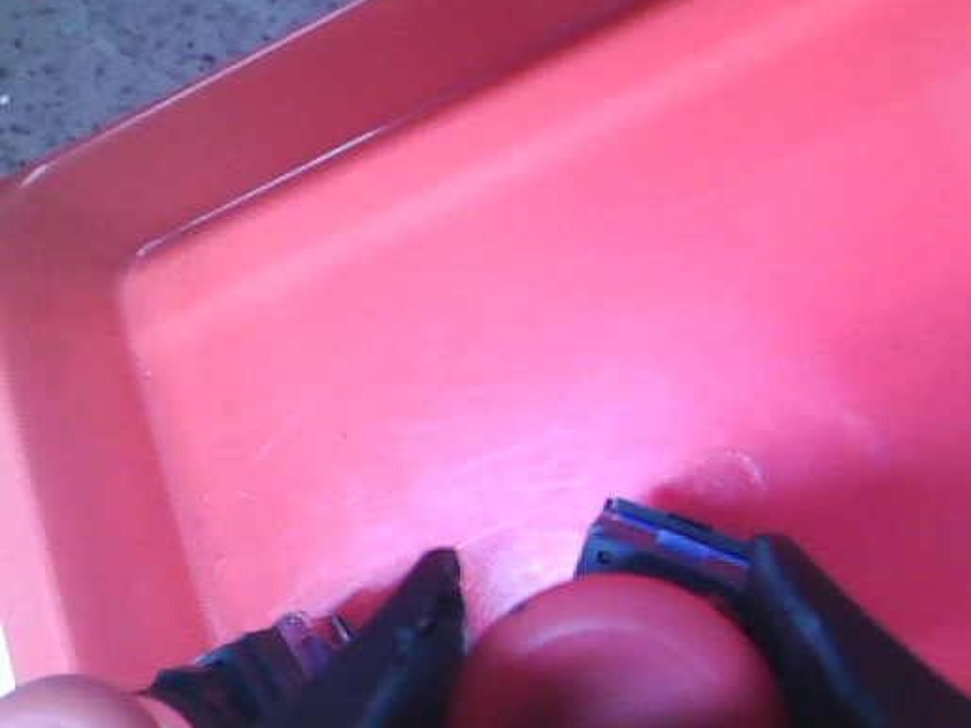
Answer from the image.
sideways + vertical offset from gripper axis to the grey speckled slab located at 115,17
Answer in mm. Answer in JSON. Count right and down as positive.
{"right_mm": -78, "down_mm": -70}
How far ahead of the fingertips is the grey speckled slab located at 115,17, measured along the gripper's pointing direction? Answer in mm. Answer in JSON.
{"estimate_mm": 57}
